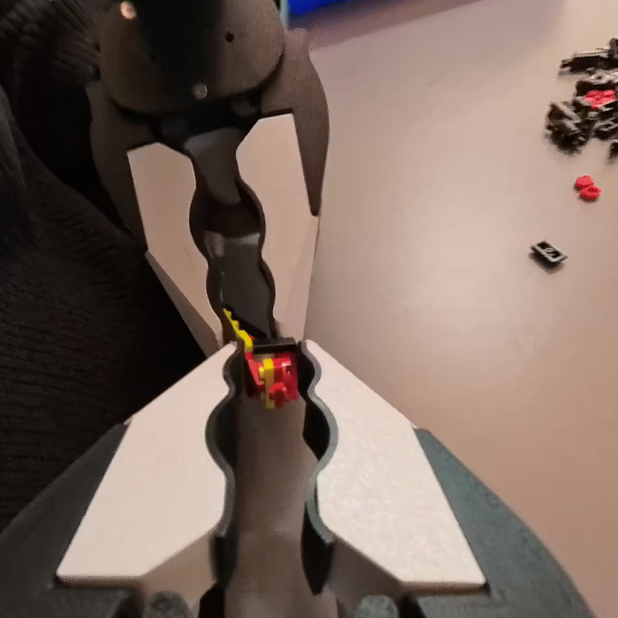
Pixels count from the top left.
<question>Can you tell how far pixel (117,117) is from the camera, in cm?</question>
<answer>17.4 cm</answer>
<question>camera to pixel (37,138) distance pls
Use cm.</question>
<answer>29.7 cm</answer>
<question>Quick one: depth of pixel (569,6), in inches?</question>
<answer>15.1 in</answer>
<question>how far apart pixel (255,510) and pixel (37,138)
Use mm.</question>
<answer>290 mm</answer>
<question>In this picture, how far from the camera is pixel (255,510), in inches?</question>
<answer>7.2 in</answer>
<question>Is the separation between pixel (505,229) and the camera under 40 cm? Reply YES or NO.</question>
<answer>YES</answer>
